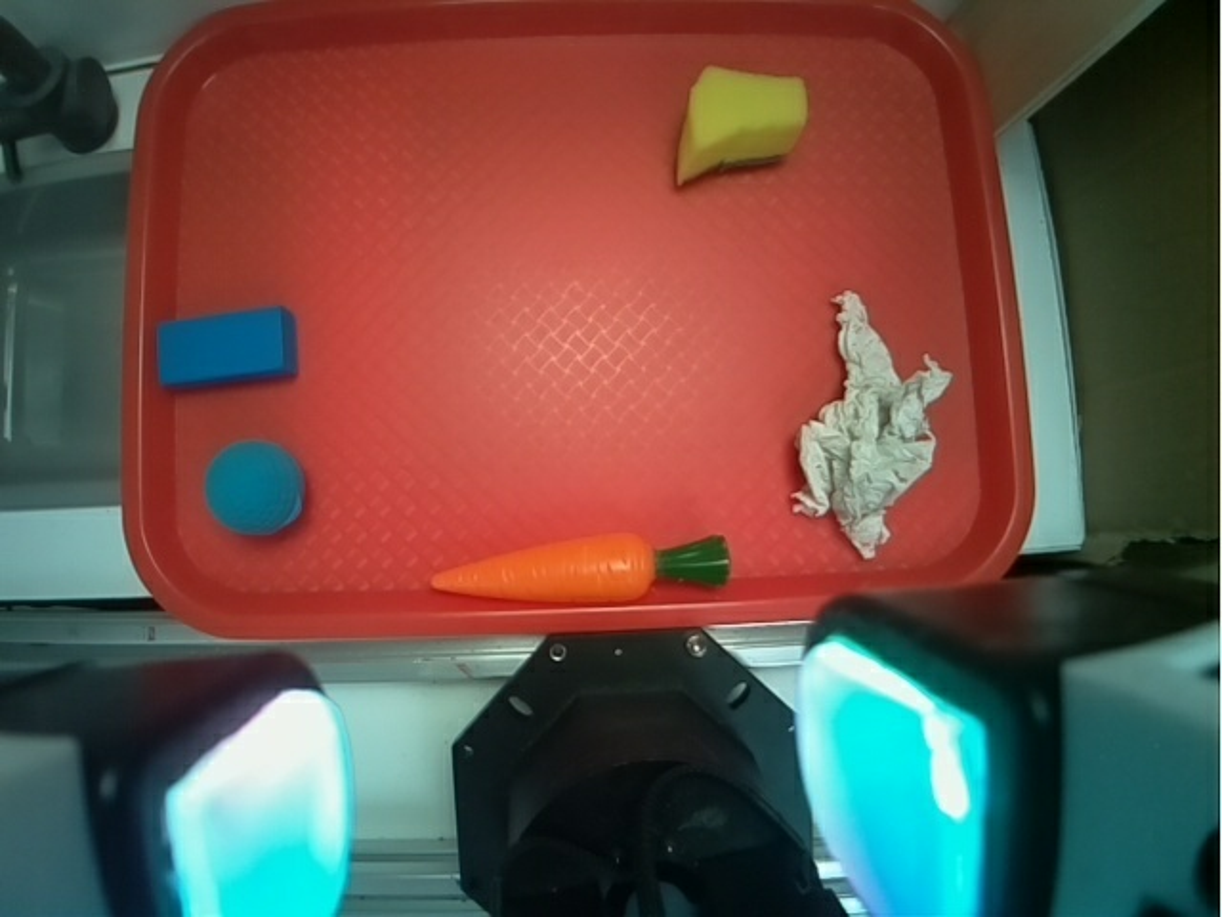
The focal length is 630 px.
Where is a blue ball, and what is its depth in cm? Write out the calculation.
Location: (256, 486)
Edges: (205, 489), (304, 489)
Size in the image = 304 - 205 = 99 px
Real size ≈ 4.1 cm
Depth = focal length × real size / size in the image = 630 × 4.1 / 99 = 26.1 cm
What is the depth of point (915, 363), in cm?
29.8
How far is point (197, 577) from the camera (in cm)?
28.4
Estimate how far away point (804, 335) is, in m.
0.298
